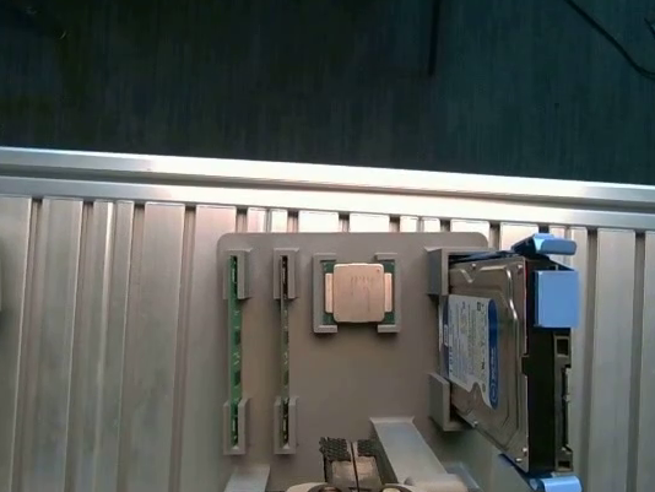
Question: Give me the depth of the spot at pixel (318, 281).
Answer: About 14.1 inches

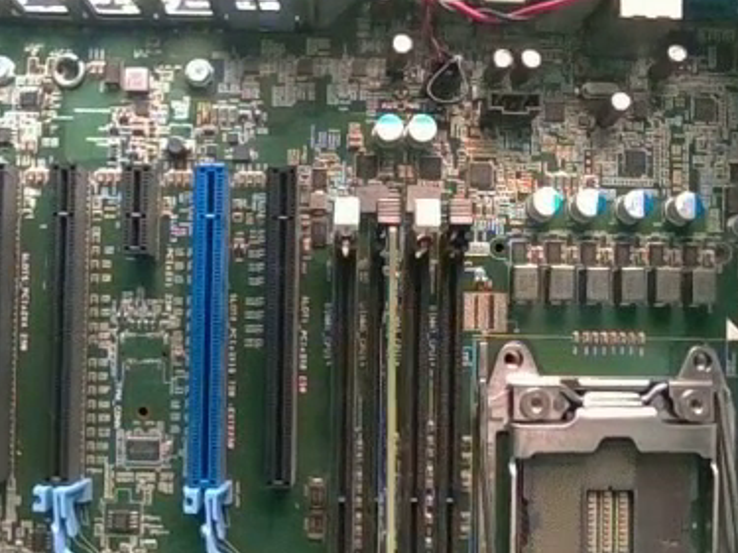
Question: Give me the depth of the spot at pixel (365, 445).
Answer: About 8.7 inches

